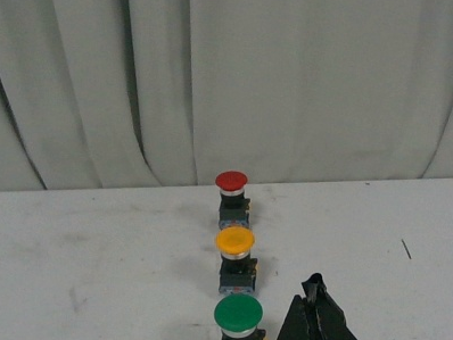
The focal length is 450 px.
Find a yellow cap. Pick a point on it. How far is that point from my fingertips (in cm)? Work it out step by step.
Where the fingertips would meet: pixel (288, 303), depth ≈ 10.0 cm
Yellow cap: pixel (233, 241), depth ≈ 42.8 cm
Forward = object depth - fingertip depth = 42.8 - 10.0 = 32.8 cm
Right of the fingertips ≈ -2.6 cm
Down from the fingertips ≈ 1.5 cm
Total distance = √(forward² + right² + down²) = √(32.8² + (-2.6)² + 1.5²) = 32.9 cm
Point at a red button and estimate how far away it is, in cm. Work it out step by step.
Position in the image: (231, 180)
Opposite edges: (215, 181), (247, 181)
Size in the image = 247 - 215 = 32 px
Actual size ≈ 3.7 cm
Depth = focal length · actual size / size in the image = 450 · 3.7 / 32 = 52.0 cm
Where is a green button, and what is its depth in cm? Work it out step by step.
Position in the image: (238, 313)
Opposite edges: (214, 312), (262, 312)
Size in the image = 262 - 214 = 48 px
Actual size ≈ 3.7 cm
Depth = focal length · actual size / size in the image = 450 · 3.7 / 48 = 34.7 cm
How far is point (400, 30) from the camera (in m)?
0.53
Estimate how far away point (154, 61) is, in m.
0.54
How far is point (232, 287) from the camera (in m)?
0.45
